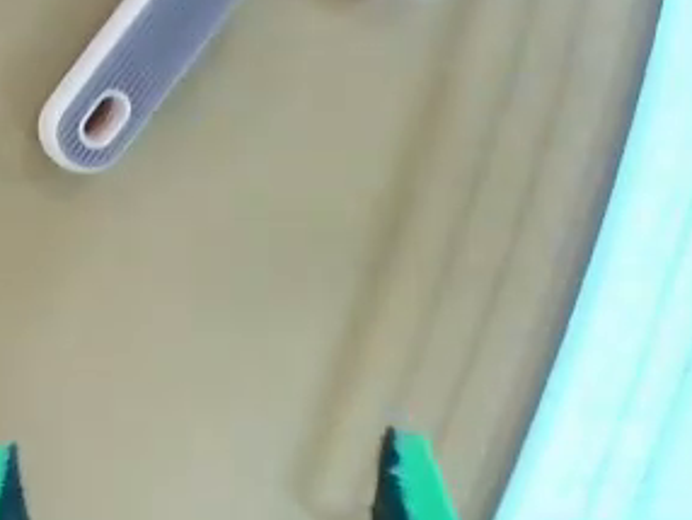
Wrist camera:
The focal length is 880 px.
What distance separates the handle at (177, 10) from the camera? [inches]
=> about 9.5 inches
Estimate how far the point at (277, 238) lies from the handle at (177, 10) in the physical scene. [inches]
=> about 3.4 inches
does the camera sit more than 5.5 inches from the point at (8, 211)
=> yes
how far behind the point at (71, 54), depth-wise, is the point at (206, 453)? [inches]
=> about 2.4 inches
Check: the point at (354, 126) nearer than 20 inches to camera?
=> yes
